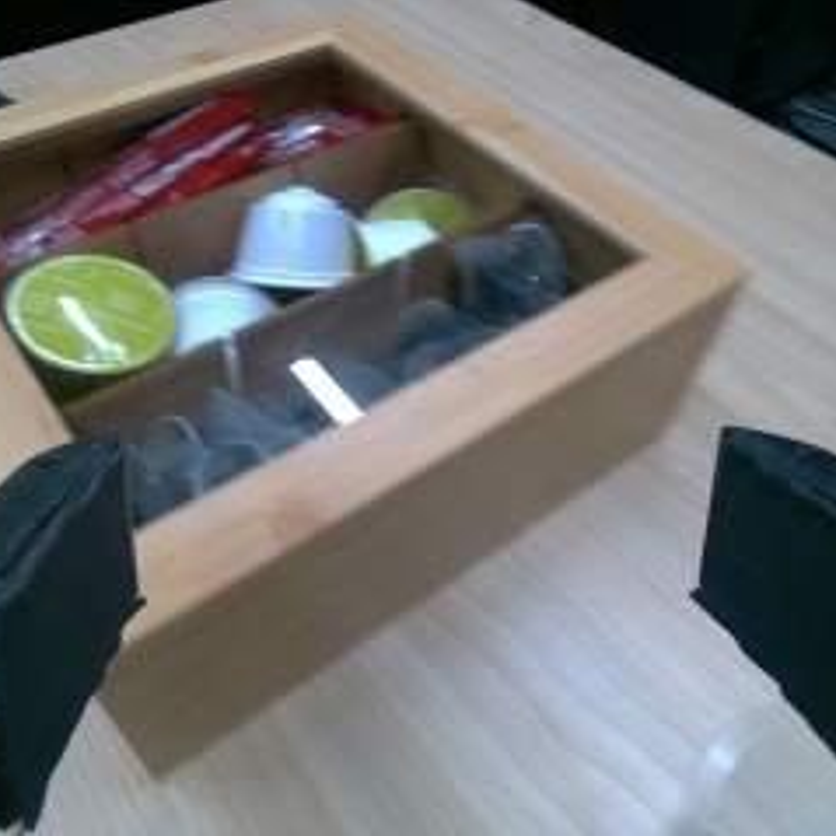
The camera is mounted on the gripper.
Operator: If the photo were rotated 90 degrees counterclockwise, would the cup appear above or below the lid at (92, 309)?
Robot: above
Operator: If the lid must leave the photo by the nearest side, which way does it travel, left or right?
Robot: left
